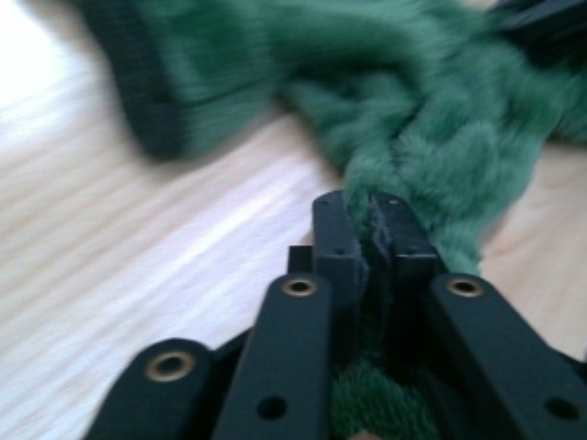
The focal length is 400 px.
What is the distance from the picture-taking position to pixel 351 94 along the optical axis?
0.139 meters

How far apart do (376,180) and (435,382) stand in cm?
5.9

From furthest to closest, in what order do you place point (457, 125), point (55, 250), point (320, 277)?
1. point (457, 125)
2. point (55, 250)
3. point (320, 277)

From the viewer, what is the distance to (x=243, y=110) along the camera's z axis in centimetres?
12.3

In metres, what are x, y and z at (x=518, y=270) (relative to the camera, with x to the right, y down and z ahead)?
(0.076, 0.017, 0.130)

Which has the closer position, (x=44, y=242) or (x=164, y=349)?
(x=164, y=349)

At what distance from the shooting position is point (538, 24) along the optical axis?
155 mm

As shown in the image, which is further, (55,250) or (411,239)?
(55,250)

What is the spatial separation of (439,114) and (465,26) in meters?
0.062

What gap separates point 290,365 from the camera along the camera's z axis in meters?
0.057

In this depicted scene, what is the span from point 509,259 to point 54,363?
0.133 m

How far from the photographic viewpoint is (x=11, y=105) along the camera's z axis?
0.123m

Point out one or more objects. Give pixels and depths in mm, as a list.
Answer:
- green garment (443,173): 117 mm

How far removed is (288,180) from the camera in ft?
0.393

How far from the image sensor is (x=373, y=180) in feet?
0.367

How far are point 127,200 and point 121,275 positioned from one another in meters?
0.023

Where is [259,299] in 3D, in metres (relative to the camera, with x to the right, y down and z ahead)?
(-0.009, 0.021, 0.108)

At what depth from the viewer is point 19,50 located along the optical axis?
5.31 inches
